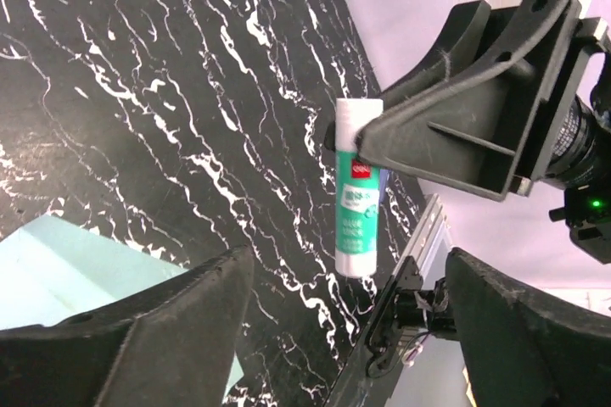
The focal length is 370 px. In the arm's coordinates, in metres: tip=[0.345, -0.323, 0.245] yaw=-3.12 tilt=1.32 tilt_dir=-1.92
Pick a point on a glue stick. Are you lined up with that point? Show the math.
Glue stick: at (355, 174)
Where the gripper would land if it went straight down: (104, 272)
Offset right in the picture ≈ 0.001 m
Offset up in the picture ≈ 0.032 m
Picture right, in the arm's axes = (cos(yaw), sin(yaw)) = (cos(-3.12), sin(-3.12)) = (-1.000, -0.022)
Picture up, in the arm's axes = (-sin(yaw), cos(yaw)) = (0.022, -1.000)
Move = offset right · picture right + offset up · picture up = 0.001 · (-1.000, -0.022) + 0.032 · (0.022, -1.000) = (0.000, -0.032) m
New position = tip + move = (0.345, -0.323) + (0.000, -0.032) = (0.345, -0.355) m
Length of the move = √(0.000² + (-0.032)²) = 0.032 m
Lined up (within 0.02 m)? 0.032 ≥ 0.02, so no
